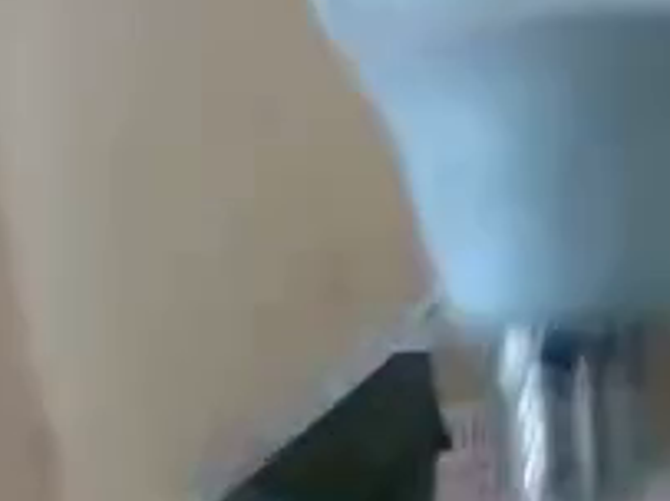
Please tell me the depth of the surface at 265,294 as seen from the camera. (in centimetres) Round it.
It's about 17 centimetres away.
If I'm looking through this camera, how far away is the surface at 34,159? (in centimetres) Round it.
I'd estimate 18 centimetres.
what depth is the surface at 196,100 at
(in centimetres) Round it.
I'd estimate 17 centimetres.
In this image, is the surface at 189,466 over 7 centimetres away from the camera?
yes
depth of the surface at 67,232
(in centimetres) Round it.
It's about 18 centimetres away.
